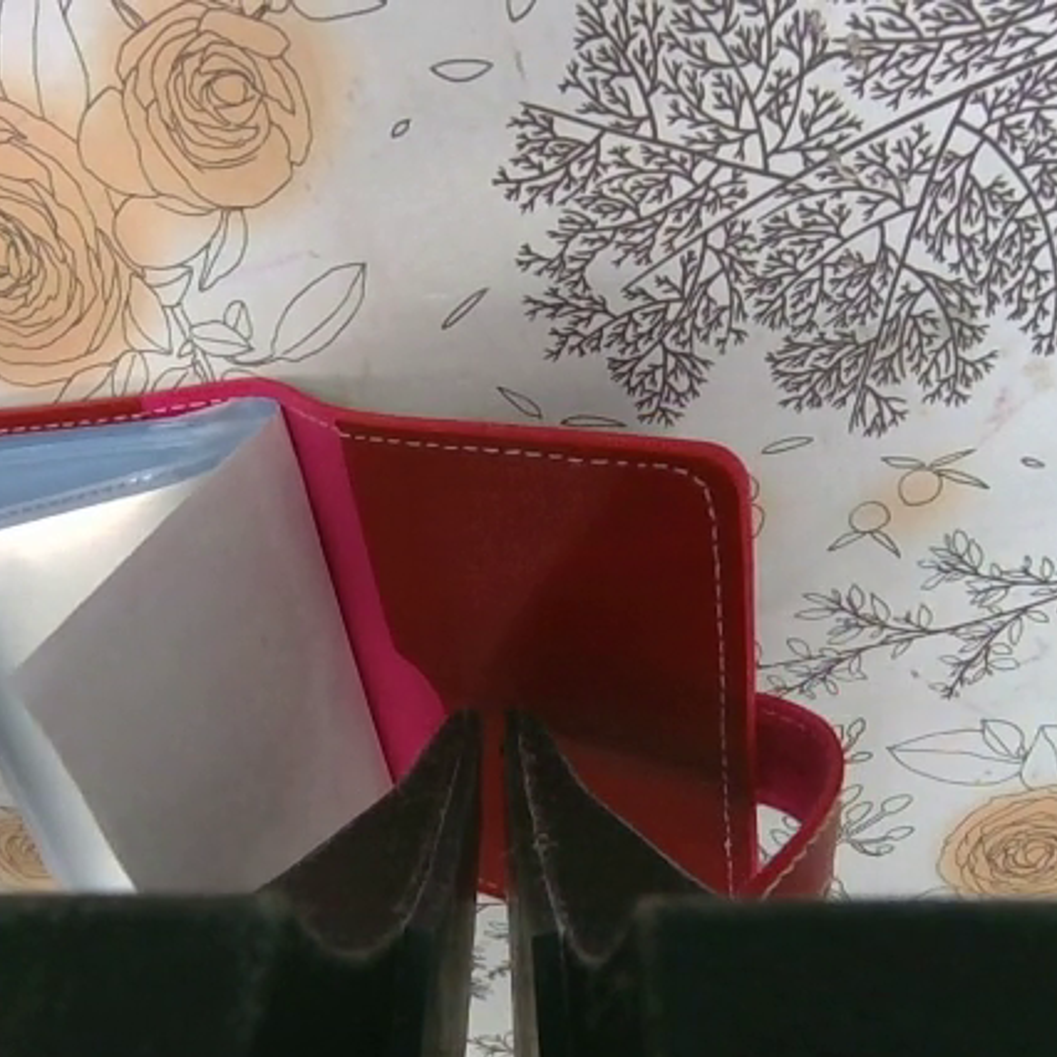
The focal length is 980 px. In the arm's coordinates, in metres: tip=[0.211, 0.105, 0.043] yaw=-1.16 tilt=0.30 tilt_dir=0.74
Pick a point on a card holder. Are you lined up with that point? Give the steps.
Card holder: at (557, 576)
Going straight down, the gripper lands at: (495, 704)
Offset right in the image ~ 0.009 m
Offset up in the image ~ 0.028 m
Image right, in the arm's axes = (cos(yaw), sin(yaw)) = (cos(-1.16), sin(-1.16)) = (0.399, -0.917)
Image up, in the arm's axes = (-sin(yaw), cos(yaw)) = (0.917, 0.399)
Move = offset right * image right + offset up * image up = 0.009 * (0.399, -0.917) + 0.028 * (0.917, 0.399) = (0.029, 0.003) m
Target = tip + move = (0.211, 0.105) + (0.029, 0.003) = (0.240, 0.108) m
Length of the move = sqrt(0.029**2 + 0.003**2) = 0.029 m
Lined up (within 0.02 m)? 0.029 >= 0.02, so no
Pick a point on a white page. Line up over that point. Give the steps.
White page: at (197, 700)
Going straight down, the gripper lands at: (495, 704)
Offset right in the image ~ -0.041 m
Offset up in the image ~ 0.011 m
Image right, in the arm's axes = (cos(yaw), sin(yaw)) = (cos(-1.16), sin(-1.16)) = (0.399, -0.917)
Image up, in the arm's axes = (-sin(yaw), cos(yaw)) = (0.917, 0.399)
Move = offset right * image right + offset up * image up = -0.041 * (0.399, -0.917) + 0.011 * (0.917, 0.399) = (-0.006, 0.042) m
Target = tip + move = (0.211, 0.105) + (-0.006, 0.042) = (0.205, 0.147) m
Length of the move = sqrt((-0.006)**2 + 0.042**2) = 0.042 m
Lined up before the move (within 0.02 m)? 0.042 >= 0.02, so no
